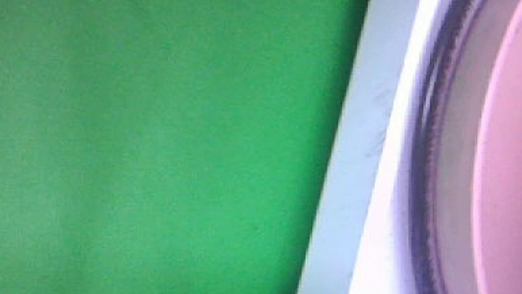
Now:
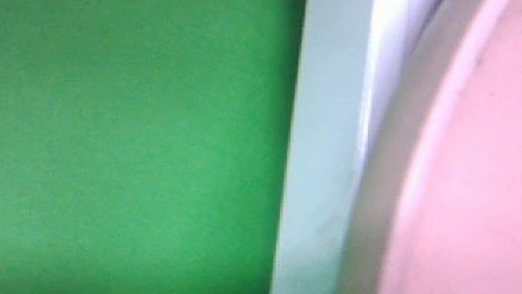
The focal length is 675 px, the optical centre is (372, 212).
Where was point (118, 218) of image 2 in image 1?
[263, 60]
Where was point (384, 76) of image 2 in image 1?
[431, 7]
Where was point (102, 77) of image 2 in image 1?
out of view
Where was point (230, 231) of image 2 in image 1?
[316, 85]
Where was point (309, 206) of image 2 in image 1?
[374, 73]
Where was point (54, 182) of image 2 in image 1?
[238, 30]
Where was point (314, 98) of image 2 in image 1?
[387, 13]
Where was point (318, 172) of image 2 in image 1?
[383, 55]
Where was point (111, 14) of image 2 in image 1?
out of view
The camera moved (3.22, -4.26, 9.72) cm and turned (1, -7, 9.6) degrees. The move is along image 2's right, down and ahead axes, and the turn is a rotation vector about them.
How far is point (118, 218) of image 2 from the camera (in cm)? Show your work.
Same point in image 1: (263, 60)
Lens distortion: small
Corrected for the turn = (263, 60) rotated by (-1, 7, -9.6) degrees = (324, 87)
Parallax in x = 324 - 118 = 206 px
Pixels from centre = 324 - 372 = -48 px
Depth = (focal length * move right - pixels from centre * move ahead) / parallax = (675 * 3.22 - (-48) * 9.72) / 206 = (2173.5 - (-466.56)) / 206 = 2640.06 / 206 = 12.8 cm
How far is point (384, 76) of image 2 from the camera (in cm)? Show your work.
Same point in image 1: (431, 7)
Lens distortion: small
Corrected for the turn = (431, 7) rotated by (-1, 7, -9.6) degrees = (480, 3)
Parallax in x = 480 - 384 = 96 px
Pixels from centre = 480 - 372 = 108 px
Depth = (focal length * move right - pixels from centre * move ahead) / parallax = (675 * 3.22 - 108 * 9.72) / 96 = (2173.5 - 1049.76) / 96 = 1123.74 / 96 = 11.7 cm
